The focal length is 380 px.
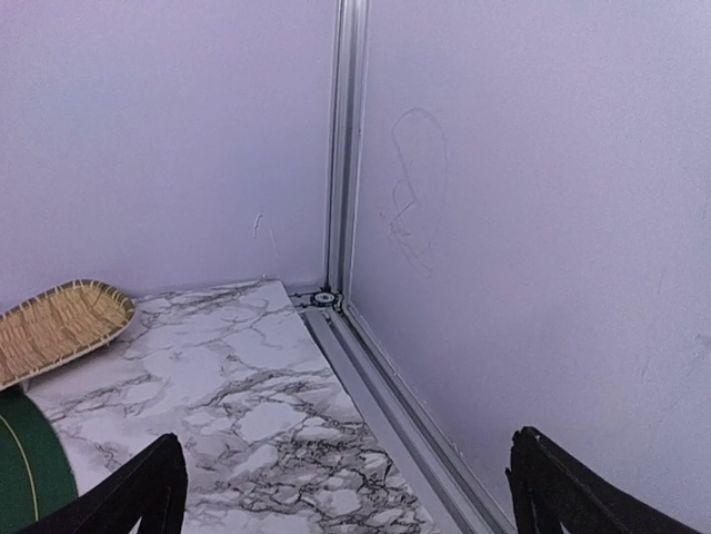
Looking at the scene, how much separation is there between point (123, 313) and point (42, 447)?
0.584 ft

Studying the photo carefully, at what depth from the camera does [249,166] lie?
45.7 cm

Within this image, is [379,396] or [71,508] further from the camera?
[379,396]

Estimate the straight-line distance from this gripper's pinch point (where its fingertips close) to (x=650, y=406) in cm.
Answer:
16.8

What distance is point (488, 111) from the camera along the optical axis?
9.69 inches

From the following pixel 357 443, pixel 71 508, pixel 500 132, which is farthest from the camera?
pixel 357 443

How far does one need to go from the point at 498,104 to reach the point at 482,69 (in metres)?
0.032

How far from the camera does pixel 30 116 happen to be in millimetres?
325

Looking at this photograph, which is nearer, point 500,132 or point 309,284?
point 500,132

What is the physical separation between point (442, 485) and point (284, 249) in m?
0.357

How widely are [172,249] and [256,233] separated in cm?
11.3

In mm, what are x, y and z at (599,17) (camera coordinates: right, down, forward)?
(136, -133, 145)

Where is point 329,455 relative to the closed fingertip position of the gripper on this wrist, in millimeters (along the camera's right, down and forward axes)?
(-14, 95, 177)

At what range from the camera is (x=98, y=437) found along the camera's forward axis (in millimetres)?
251

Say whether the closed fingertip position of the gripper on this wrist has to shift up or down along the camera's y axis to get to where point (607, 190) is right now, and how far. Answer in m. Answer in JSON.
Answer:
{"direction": "up", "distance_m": 0.091}

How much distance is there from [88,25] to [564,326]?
21.37 inches

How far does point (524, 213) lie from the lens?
0.230 meters

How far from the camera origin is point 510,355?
0.830 feet

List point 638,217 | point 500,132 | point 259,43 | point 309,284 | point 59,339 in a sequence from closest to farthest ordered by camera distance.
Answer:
1. point 638,217
2. point 500,132
3. point 59,339
4. point 259,43
5. point 309,284

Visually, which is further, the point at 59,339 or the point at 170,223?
the point at 170,223

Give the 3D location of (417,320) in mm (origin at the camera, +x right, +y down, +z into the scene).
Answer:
(70, 56, 371)

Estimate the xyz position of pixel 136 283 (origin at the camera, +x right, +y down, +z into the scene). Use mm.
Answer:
(-280, 25, 458)

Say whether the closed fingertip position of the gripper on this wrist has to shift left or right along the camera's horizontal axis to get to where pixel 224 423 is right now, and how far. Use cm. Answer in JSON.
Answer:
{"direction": "left", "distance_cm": 10.2}

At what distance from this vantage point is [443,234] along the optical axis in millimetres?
316

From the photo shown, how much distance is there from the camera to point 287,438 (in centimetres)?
28.3

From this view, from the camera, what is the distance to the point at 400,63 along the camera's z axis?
344mm

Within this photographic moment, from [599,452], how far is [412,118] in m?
0.310
